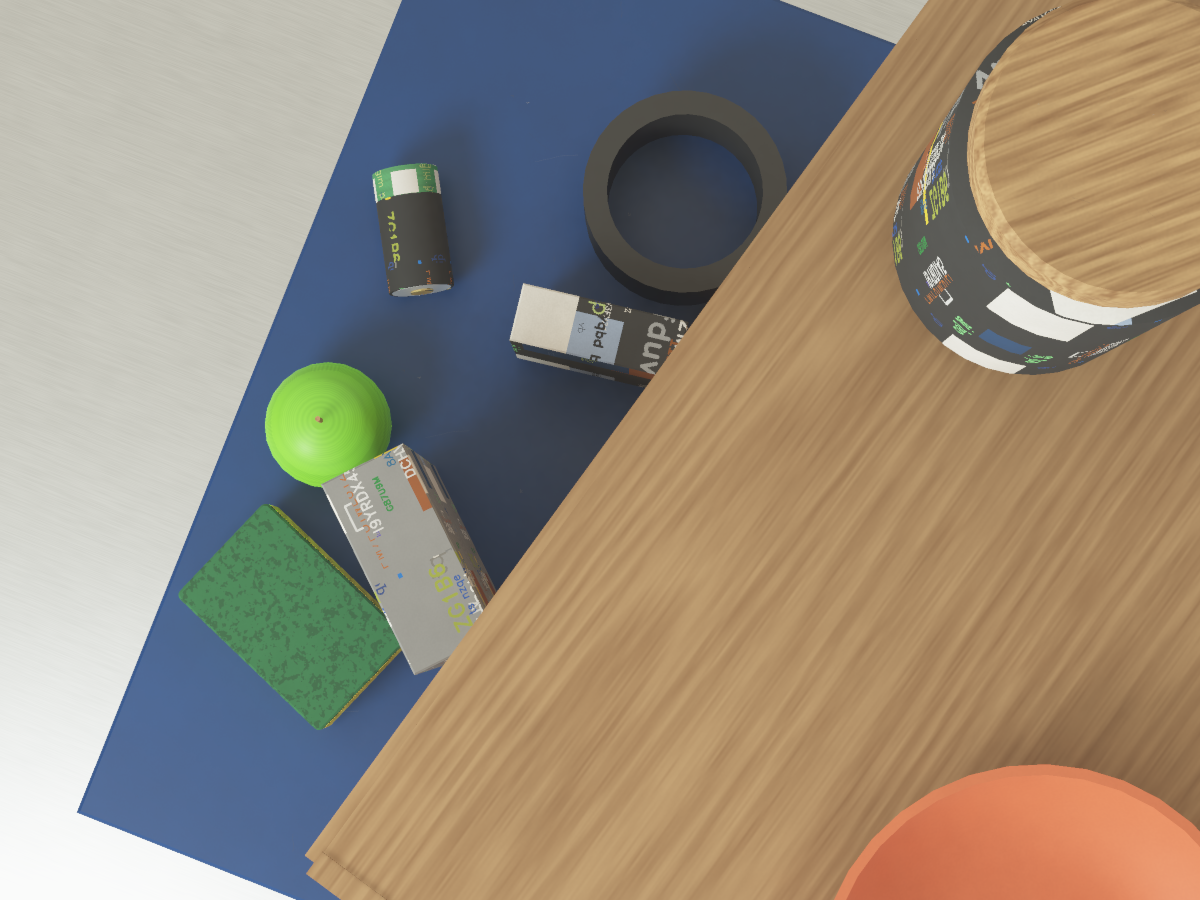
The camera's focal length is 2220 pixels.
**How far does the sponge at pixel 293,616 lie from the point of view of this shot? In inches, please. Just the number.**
42.6

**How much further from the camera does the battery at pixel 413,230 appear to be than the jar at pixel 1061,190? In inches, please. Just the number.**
22.6

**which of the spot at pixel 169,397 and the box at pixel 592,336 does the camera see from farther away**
spot at pixel 169,397

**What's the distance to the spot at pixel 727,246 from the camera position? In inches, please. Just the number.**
44.3

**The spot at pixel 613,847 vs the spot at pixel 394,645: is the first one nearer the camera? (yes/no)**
Yes

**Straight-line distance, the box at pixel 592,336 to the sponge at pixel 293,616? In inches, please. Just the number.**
8.0

